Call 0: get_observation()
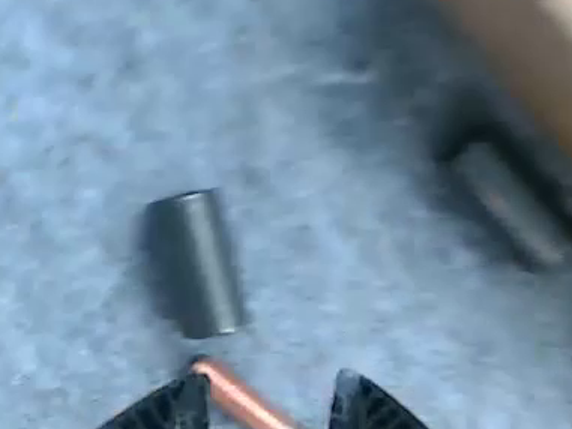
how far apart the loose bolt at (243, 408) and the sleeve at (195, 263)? 4.0 cm.
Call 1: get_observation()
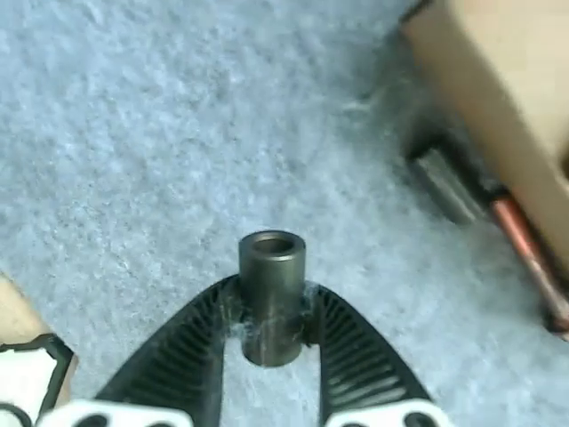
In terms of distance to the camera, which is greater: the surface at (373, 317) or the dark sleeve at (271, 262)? The surface at (373, 317).
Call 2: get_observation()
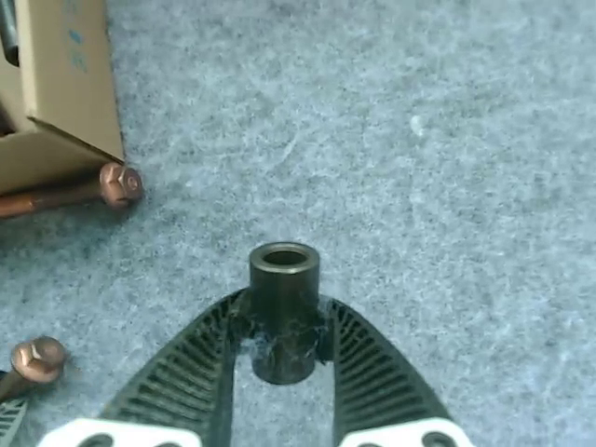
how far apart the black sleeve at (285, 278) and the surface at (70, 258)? 12.9 cm.
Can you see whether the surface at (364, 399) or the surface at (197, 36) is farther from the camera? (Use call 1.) The surface at (197, 36).
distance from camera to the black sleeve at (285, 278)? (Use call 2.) 10.4 cm.
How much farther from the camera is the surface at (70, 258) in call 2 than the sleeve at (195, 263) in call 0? 3.0 cm.
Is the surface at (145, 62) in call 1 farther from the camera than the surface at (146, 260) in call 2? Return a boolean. False
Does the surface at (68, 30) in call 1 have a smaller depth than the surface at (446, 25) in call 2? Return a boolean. True
